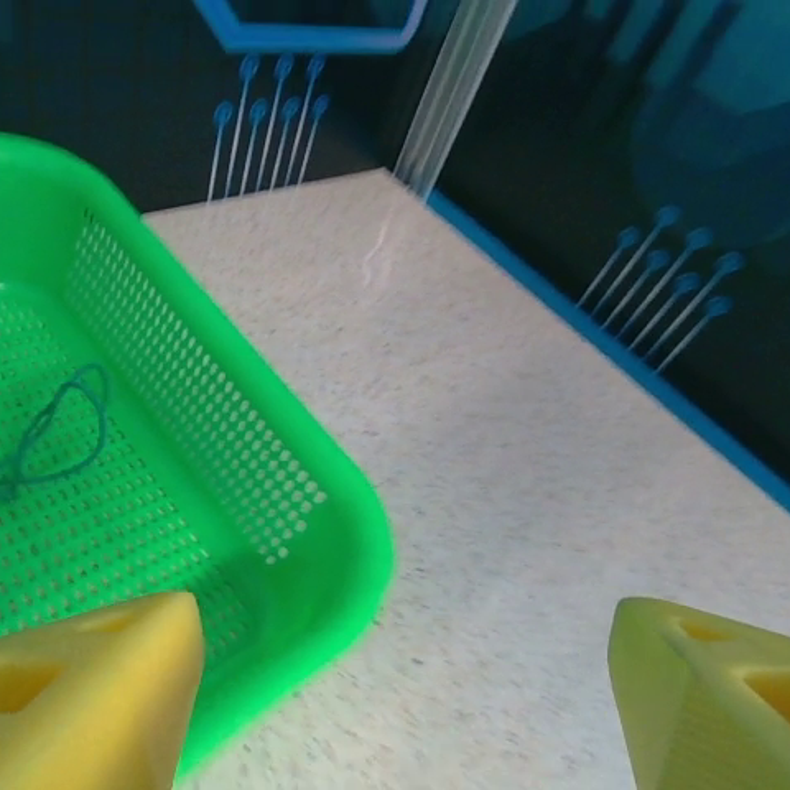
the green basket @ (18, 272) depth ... 424 millimeters
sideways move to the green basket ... 260 millimeters left
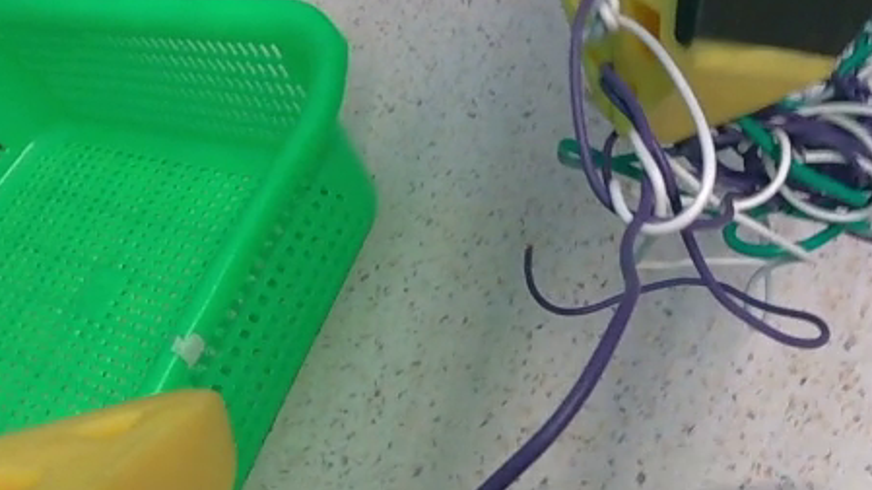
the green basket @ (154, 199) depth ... 436 millimeters
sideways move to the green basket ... 236 millimeters left
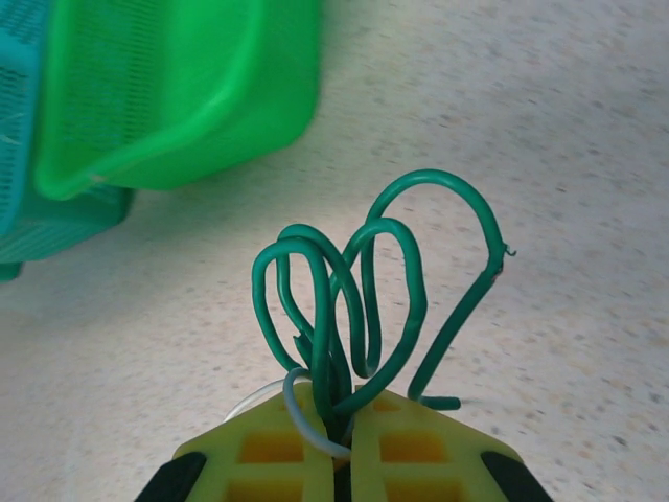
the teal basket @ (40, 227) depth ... 367 millimeters
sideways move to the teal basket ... 270 millimeters left
